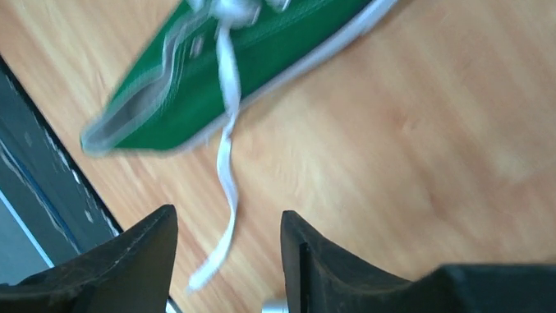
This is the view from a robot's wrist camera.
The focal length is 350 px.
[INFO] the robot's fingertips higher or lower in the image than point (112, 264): higher
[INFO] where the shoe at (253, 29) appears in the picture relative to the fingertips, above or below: above
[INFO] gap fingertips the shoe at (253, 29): 10.6 cm
